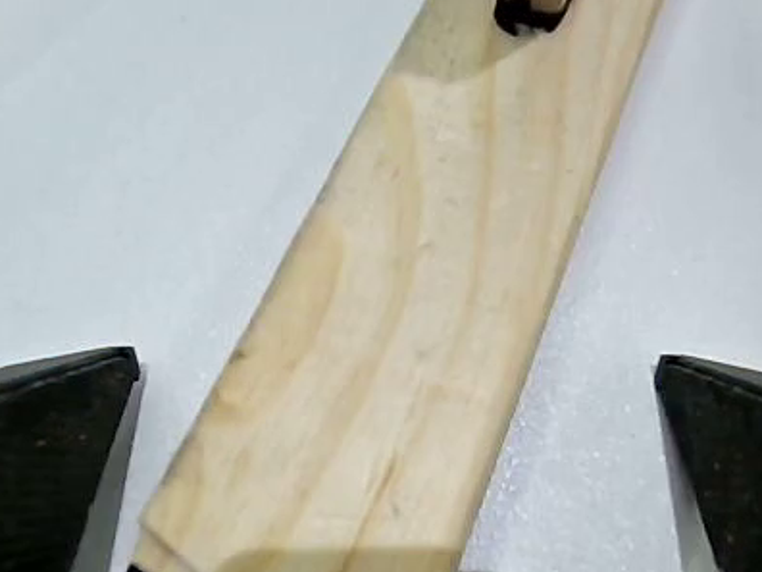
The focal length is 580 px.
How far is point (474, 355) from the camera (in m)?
0.082
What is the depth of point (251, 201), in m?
0.117
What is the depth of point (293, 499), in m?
0.073
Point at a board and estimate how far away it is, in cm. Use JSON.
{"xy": [312, 513], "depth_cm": 7.2}
